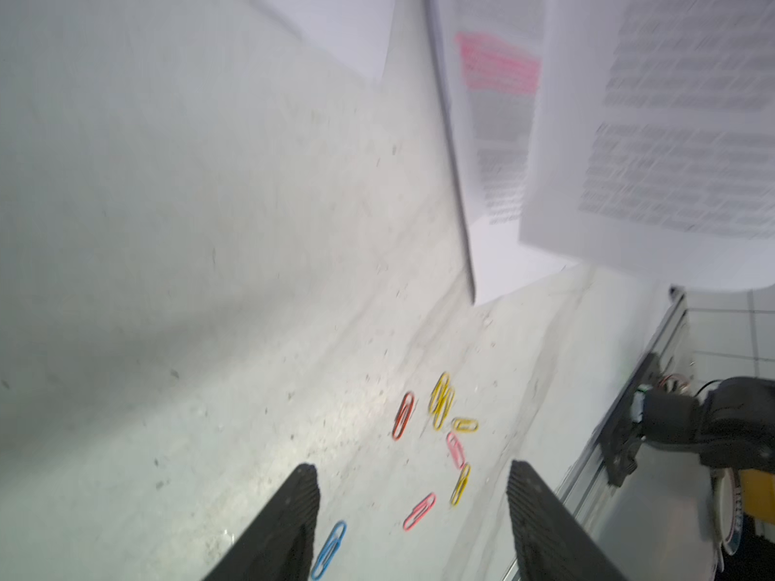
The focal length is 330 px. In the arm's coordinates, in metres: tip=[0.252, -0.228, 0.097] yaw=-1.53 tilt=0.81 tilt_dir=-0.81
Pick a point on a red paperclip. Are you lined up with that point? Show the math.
Red paperclip: pixel (406, 408)
Where the gripper would land, going straight down: (300, 404)
Offset right in the image ≈ 0.067 m
Offset up in the image ≈ -0.015 m
Image right, in the arm's axes = (cos(yaw), sin(yaw)) = (cos(-1.53), sin(-1.53)) = (0.041, -0.999)
Image up, in the arm's axes = (-sin(yaw), cos(yaw)) = (0.999, 0.041)
Move = offset right × image right + offset up × image up = 0.067 × (0.041, -0.999) + (-0.015) × (0.999, 0.041) = (-0.012, -0.068) m
Goal = tip + move = (0.252, -0.228) + (-0.012, -0.068) = (0.240, -0.296) m
Distance to move = √((-0.012)² + (-0.068)²) = 0.069 m
Lined up (within 0.02 m)? 0.069 ≥ 0.02, so no
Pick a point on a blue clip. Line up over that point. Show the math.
Blue clip: pixel (335, 539)
Where the gripper would land, going straight down: (300, 404)
Offset right in the image ≈ 0.020 m
Offset up in the image ≈ -0.071 m
Image right, in the arm's axes = (cos(yaw), sin(yaw)) = (cos(-1.53), sin(-1.53)) = (0.041, -0.999)
Image up, in the arm's axes = (-sin(yaw), cos(yaw)) = (0.999, 0.041)
Move = offset right × image right + offset up × image up = 0.020 × (0.041, -0.999) + (-0.071) × (0.999, 0.041) = (-0.070, -0.023) m
Goal = tip + move = (0.252, -0.228) + (-0.070, -0.023) = (0.182, -0.251) m
Distance to move = √((-0.070)² + (-0.023)²) = 0.074 m
Lined up before the move (within 0.02 m)? 0.074 ≥ 0.02, so no
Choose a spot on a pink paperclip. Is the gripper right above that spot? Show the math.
Pink paperclip: pixel (454, 444)
Where the gripper would land, going straight down: (300, 404)
Offset right in the image ≈ 0.110 m
Offset up in the image ≈ -0.047 m
Image right, in the arm's axes = (cos(yaw), sin(yaw)) = (cos(-1.53), sin(-1.53)) = (0.041, -0.999)
Image up, in the arm's axes = (-sin(yaw), cos(yaw)) = (0.999, 0.041)
Move = offset right × image right + offset up × image up = 0.110 × (0.041, -0.999) + (-0.047) × (0.999, 0.041) = (-0.042, -0.112) m
Goal = tip + move = (0.252, -0.228) + (-0.042, -0.112) = (0.210, -0.340) m
Distance to move = √((-0.042)² + (-0.112)²) = 0.120 m
Lined up (within 0.02 m)? 0.120 ≥ 0.02, so no
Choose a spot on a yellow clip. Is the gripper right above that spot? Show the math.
Yellow clip: pixel (464, 473)
Where the gripper would land, going straight down: (300, 404)
Offset right in the image ≈ 0.120 m
Offset up in the image ≈ -0.069 m
Image right, in the arm's axes = (cos(yaw), sin(yaw)) = (cos(-1.53), sin(-1.53)) = (0.041, -0.999)
Image up, in the arm's axes = (-sin(yaw), cos(yaw)) = (0.999, 0.041)
Move = offset right × image right + offset up × image up = 0.120 × (0.041, -0.999) + (-0.069) × (0.999, 0.041) = (-0.064, -0.123) m
Goal = tip + move = (0.252, -0.228) + (-0.064, -0.123) = (0.188, -0.351) m
Distance to move = √((-0.064)² + (-0.123)²) = 0.139 m
Lined up (within 0.02 m)? 0.139 ≥ 0.02, so no
